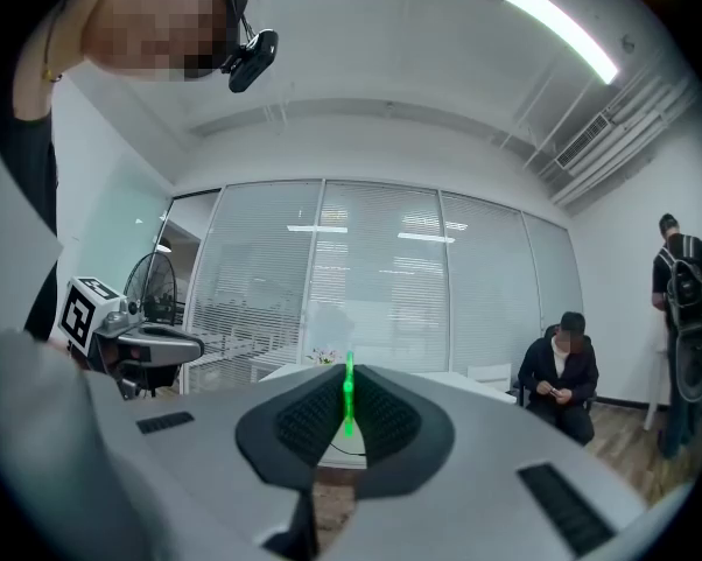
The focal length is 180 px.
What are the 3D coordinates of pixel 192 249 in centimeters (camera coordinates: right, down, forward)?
(-169.1, -34.2, 148.8)

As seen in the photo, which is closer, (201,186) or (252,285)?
(252,285)

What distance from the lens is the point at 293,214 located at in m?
1.385

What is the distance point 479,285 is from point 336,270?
1178 mm

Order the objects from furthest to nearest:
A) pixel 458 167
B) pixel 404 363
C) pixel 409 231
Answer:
pixel 458 167 > pixel 409 231 > pixel 404 363

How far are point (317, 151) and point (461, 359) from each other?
2.311m

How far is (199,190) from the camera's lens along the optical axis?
1.482m

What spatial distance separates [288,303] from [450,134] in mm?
2706

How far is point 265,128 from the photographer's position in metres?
1.697

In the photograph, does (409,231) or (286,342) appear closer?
(286,342)

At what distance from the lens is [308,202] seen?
55.62 inches

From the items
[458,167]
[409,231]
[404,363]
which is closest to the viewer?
[404,363]

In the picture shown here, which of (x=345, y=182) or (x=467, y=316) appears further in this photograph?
(x=345, y=182)

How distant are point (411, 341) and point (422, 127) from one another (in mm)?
2439

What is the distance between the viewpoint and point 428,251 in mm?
1339

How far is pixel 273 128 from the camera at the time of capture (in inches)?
66.48

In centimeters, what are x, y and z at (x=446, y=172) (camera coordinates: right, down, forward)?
(98.6, -112.3, 153.3)

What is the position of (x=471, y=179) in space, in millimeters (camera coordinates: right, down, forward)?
(1296, -1088, 1526)

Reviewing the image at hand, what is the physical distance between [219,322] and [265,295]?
0.456 m

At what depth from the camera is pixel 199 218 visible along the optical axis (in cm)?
148.5

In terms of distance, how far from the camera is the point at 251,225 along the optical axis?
53.66 inches

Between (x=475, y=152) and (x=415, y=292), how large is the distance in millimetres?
2025

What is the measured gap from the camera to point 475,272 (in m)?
1.297
